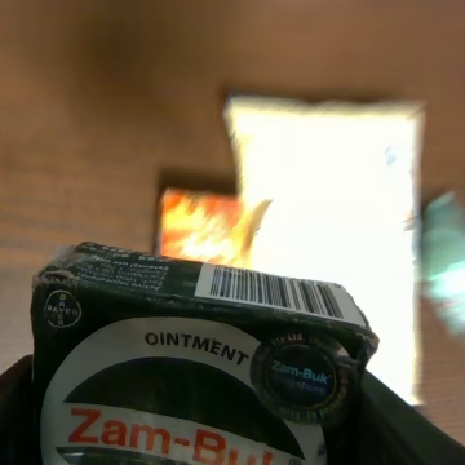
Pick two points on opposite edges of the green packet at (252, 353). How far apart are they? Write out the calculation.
Actual size ≈ 5.8 cm
Endpoints: (34, 353), (371, 354)
Size in pixels = √((371 - 34)² + (354 - 353)²) = 337 px
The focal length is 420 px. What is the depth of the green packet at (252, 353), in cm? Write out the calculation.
Distance from the camera = focal length · actual size / size in pixels = 420 · 5.8 / 337 = 7.2 cm
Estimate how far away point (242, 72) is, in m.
0.276
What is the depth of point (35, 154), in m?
0.256
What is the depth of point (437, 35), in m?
0.301
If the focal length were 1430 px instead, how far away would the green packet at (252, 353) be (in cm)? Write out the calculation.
Distance from the camera = focal length · actual size / size in pixels = 1430 · 5.8 / 337 = 24.6 cm
